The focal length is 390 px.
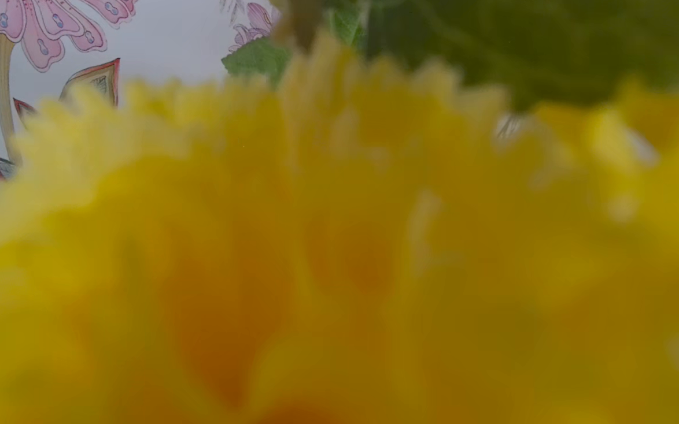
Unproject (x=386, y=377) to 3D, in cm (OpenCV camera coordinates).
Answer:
(0.4, 1.3, 3.7)

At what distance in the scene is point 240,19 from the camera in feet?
0.932

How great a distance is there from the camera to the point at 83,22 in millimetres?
263

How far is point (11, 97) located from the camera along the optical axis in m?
0.287

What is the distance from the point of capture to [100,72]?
28.8 cm

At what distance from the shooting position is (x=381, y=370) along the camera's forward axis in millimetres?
37

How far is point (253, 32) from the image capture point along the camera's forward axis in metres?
0.291

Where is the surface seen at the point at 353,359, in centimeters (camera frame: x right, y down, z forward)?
(0.1, 1.2, 3.7)

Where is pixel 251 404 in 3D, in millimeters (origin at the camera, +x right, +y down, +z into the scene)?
(-11, 21, 50)

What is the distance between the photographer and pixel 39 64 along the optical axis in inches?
10.85

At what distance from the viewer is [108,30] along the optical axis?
0.270 meters

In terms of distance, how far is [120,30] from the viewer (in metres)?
0.272
